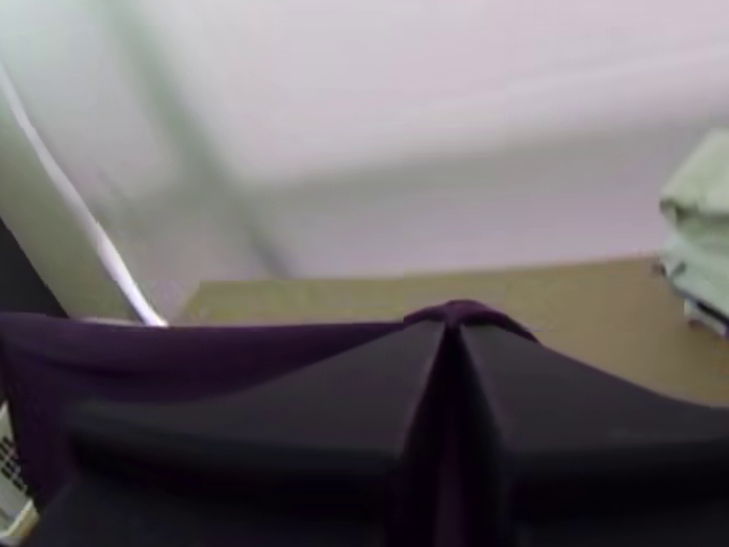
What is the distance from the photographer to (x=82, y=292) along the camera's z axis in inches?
61.67

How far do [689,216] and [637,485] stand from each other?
0.467 metres

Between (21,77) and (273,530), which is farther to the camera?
(21,77)

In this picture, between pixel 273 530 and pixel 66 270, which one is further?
pixel 66 270

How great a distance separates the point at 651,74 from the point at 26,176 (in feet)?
4.830

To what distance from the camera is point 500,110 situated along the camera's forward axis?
64.3 cm

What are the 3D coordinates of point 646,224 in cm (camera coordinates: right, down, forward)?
(36.7, -5.7, 64.9)

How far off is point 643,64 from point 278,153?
1.840 ft

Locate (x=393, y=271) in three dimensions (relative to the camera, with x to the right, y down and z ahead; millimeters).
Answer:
(48, -3, 916)

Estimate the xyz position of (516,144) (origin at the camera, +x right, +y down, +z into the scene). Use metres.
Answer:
(0.191, -0.163, 0.663)

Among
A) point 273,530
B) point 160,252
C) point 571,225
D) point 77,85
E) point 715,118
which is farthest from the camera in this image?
point 160,252

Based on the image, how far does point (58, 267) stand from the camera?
1.538 meters

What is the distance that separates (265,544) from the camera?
1.57 inches

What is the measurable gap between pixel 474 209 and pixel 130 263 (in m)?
0.945

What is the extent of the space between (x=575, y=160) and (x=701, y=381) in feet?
1.066

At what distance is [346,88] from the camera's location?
71.7 cm

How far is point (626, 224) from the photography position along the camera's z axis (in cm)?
66.4

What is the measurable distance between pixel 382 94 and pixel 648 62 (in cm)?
34.6

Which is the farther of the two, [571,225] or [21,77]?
[21,77]

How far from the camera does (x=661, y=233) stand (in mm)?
643

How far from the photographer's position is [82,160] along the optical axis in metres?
1.130

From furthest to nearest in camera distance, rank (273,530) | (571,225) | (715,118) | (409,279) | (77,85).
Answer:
(77,85), (409,279), (571,225), (715,118), (273,530)

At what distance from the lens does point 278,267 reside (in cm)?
104.7
